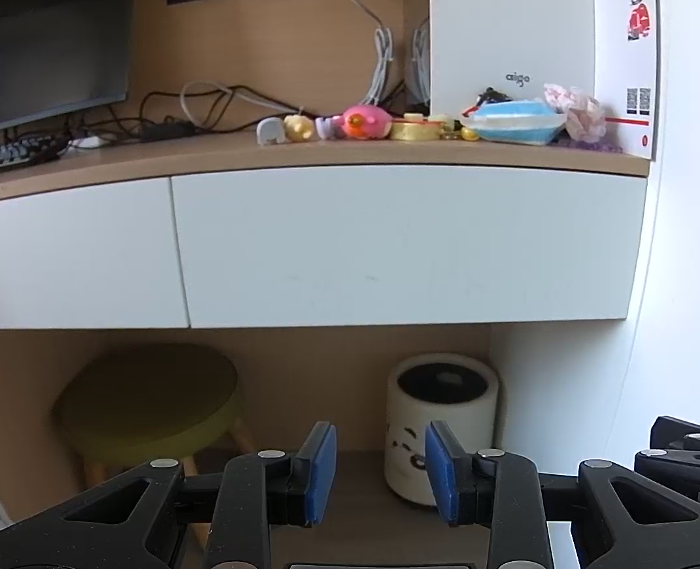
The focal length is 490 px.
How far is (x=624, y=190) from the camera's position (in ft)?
1.401

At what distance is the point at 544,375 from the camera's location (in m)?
0.724

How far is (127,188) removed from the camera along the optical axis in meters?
0.438

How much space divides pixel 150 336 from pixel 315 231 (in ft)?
2.493

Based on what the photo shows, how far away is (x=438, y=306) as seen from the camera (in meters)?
0.476

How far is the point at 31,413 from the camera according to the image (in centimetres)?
75.4

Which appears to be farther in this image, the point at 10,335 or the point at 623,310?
the point at 10,335

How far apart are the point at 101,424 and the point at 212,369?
0.254m

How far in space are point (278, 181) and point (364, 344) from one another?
2.223 ft

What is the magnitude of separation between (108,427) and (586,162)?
838 millimetres

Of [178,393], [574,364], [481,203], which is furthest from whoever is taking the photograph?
[178,393]

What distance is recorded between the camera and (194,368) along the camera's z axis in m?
0.938

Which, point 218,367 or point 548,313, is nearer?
point 548,313

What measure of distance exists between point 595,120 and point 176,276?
0.472 m

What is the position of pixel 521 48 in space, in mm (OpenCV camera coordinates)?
(201, -289, 509)

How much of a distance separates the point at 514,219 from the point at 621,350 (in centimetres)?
20.8

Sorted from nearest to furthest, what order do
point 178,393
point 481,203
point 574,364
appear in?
1. point 481,203
2. point 574,364
3. point 178,393

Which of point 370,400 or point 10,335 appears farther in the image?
point 370,400

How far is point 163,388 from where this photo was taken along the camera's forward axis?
87.6cm

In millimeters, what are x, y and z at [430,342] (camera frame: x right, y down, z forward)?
(180, 130, 1073)

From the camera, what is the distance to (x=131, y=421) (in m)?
0.785

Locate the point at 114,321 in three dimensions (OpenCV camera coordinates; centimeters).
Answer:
(-26.2, 3.7, 49.1)

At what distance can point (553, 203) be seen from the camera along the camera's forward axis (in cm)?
43.5
